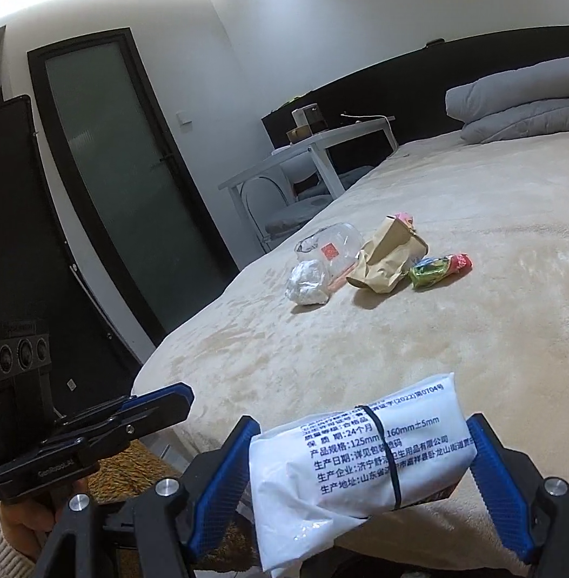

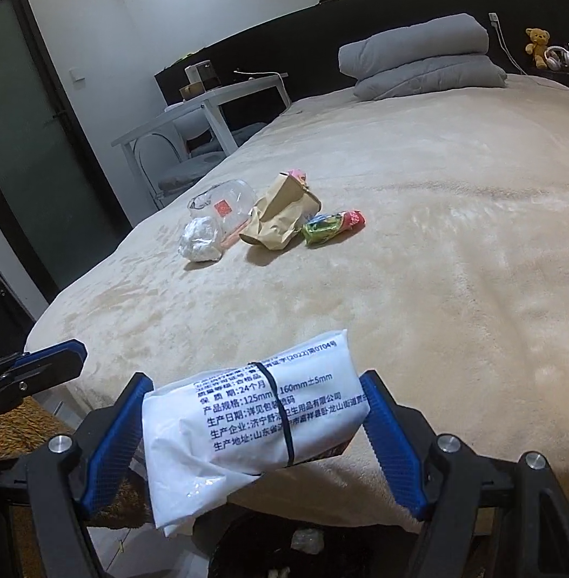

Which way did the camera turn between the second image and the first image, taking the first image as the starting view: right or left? right
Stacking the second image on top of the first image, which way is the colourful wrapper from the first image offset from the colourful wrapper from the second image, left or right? right
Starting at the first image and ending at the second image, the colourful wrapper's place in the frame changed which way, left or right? left
